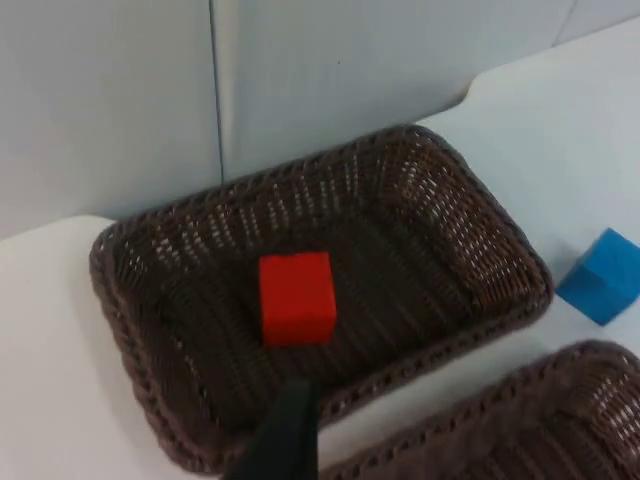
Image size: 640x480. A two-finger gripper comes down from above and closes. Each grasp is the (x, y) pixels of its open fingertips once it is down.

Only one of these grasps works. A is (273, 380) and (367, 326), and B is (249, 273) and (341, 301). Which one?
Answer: B

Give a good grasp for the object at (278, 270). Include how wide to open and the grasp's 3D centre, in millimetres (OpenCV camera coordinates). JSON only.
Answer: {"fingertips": [[244, 307], [342, 301]], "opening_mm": 71, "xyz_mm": [-22, 38, 442]}

